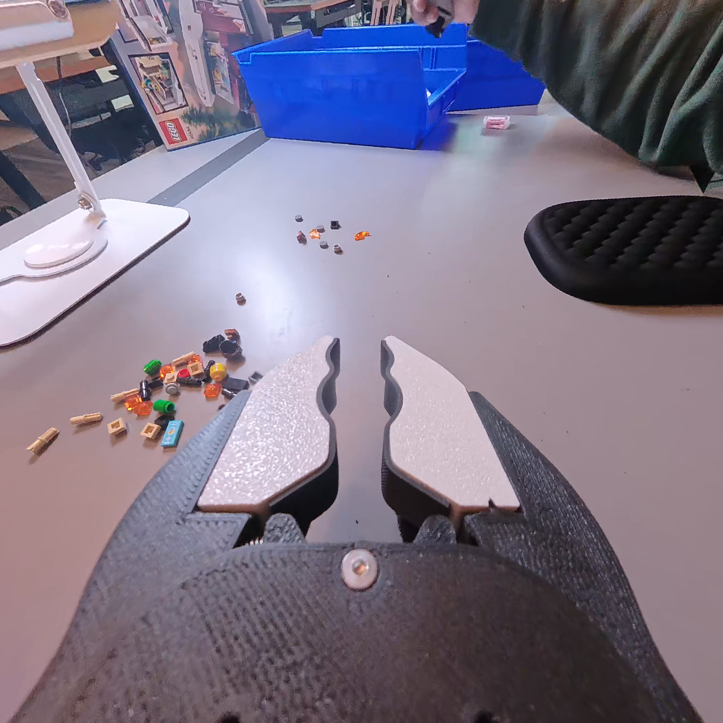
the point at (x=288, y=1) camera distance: 2320mm
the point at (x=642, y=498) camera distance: 147mm
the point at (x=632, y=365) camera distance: 192mm
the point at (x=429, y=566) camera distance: 50mm
